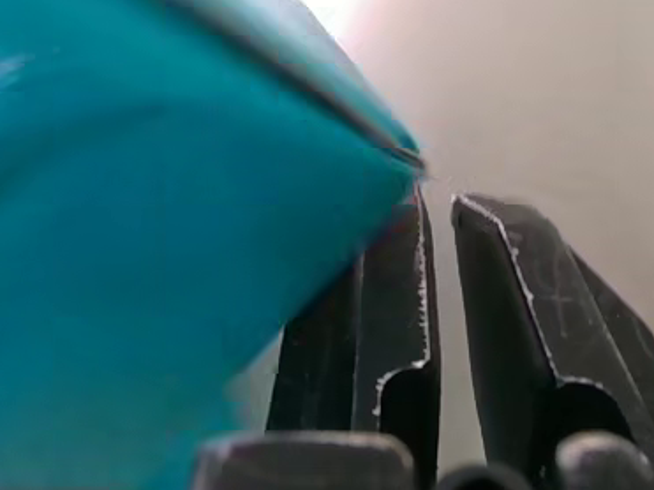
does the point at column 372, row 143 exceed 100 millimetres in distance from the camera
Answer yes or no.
no
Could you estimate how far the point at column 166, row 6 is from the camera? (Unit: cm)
Maybe 6.7 centimetres.
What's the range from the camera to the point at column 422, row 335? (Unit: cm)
The point at column 422, row 335 sits about 6.6 centimetres away.
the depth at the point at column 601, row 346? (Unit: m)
That's 0.066 metres.
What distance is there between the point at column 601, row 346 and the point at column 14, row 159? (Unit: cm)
Estimated: 5.7 centimetres.
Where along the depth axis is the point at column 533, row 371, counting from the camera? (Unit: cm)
Its depth is about 6.6 centimetres.
